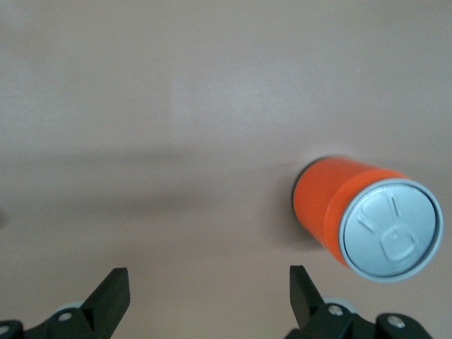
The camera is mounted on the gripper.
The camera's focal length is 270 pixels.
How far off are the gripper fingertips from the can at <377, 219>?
Around 33.9 cm.
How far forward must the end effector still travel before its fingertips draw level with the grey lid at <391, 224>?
Around 23.9 cm.
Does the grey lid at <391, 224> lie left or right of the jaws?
Right.
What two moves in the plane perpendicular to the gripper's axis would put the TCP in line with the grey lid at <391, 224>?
26.1 cm right, 4.9 cm down.
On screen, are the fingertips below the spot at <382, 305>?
No.
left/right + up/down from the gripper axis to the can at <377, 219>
23.8 cm right, 4.1 cm down.
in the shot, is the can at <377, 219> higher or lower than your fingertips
Higher.
